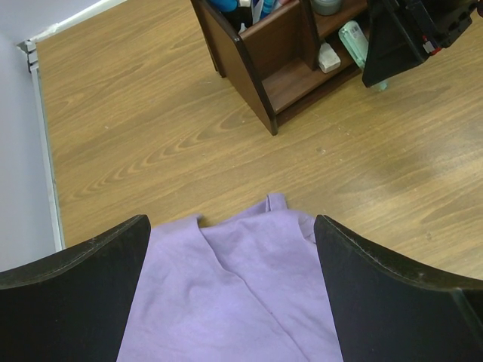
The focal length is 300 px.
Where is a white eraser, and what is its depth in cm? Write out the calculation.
Location: (329, 60)
Endpoints: (319, 64), (335, 52)
Apparent span = √((335 − 319)² + (64 − 52)²) = 20 px
Physical span ≈ 2.3 cm
Distance = focal length × physical span ÷ apparent span = 300 × 2.3 ÷ 20 = 34.5 cm
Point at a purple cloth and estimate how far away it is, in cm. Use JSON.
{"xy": [232, 290], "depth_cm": 32.4}
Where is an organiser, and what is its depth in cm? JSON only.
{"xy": [269, 62], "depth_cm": 33.6}
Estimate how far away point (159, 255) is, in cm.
34.1
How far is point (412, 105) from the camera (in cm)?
36.2
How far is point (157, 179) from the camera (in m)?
0.40
